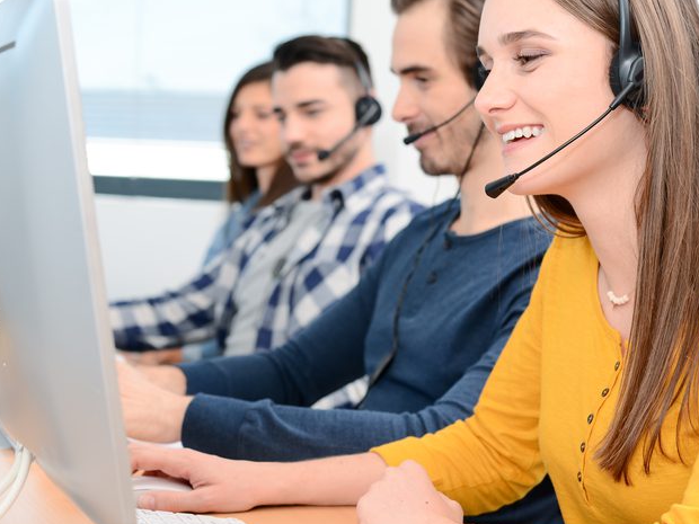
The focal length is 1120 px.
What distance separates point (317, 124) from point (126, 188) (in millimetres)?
1161

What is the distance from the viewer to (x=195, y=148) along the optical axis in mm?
3533

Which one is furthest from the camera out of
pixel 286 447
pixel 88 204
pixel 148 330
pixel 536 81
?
pixel 148 330

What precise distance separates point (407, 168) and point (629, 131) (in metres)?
1.88

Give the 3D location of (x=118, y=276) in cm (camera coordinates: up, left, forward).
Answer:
(-4, 68, 327)

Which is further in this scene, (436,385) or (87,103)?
(87,103)

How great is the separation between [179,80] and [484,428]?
2465mm

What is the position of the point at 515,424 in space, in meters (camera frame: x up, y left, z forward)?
(-0.18, -0.18, 1.25)

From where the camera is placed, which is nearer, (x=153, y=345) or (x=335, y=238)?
(x=335, y=238)

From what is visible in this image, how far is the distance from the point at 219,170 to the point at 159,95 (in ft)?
0.99

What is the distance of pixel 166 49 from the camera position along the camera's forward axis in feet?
11.5

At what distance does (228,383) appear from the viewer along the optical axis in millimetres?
1805

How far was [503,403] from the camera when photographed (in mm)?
1252

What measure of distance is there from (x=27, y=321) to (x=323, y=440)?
0.60 meters

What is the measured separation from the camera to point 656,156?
1.01 m

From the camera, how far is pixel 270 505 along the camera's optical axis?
1168 millimetres

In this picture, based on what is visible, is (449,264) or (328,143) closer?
(449,264)

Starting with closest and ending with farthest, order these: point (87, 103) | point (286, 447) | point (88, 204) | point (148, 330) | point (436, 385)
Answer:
1. point (88, 204)
2. point (286, 447)
3. point (436, 385)
4. point (148, 330)
5. point (87, 103)

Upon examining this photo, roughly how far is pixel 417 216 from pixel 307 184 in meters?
1.00

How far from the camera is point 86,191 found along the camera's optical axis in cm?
66

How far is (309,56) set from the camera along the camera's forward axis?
2.64 meters

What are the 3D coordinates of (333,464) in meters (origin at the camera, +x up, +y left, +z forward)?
(-0.22, 0.02, 1.21)

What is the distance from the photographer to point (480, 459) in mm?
1246
